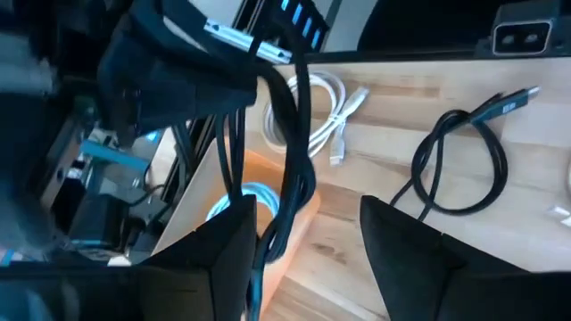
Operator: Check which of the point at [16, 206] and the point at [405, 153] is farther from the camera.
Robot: The point at [405, 153] is the farther one.
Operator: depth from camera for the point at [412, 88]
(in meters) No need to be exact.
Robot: Looks like 0.36 m.
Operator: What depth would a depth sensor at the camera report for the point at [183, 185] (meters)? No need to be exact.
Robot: 0.50 m.
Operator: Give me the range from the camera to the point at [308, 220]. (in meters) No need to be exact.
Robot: Roughly 0.37 m from the viewpoint.
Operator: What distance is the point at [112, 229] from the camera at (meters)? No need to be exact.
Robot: It's about 0.43 m away.
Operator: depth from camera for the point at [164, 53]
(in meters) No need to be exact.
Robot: 0.16 m from the camera.
